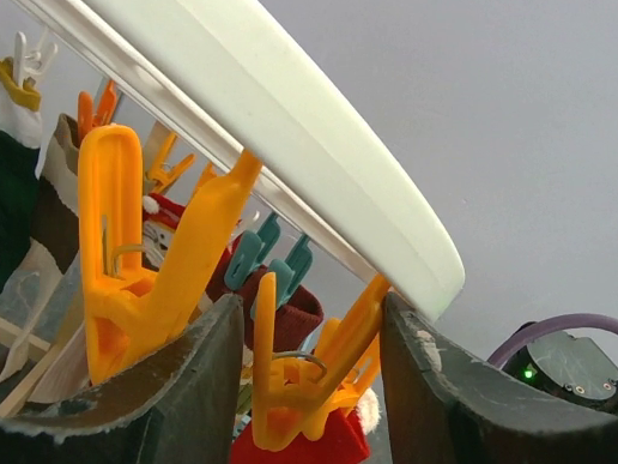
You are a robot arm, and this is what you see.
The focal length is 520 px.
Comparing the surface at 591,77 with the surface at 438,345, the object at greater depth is the surface at 591,77.
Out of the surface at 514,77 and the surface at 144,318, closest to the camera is the surface at 144,318.
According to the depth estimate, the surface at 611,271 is 29.6 inches from the camera.
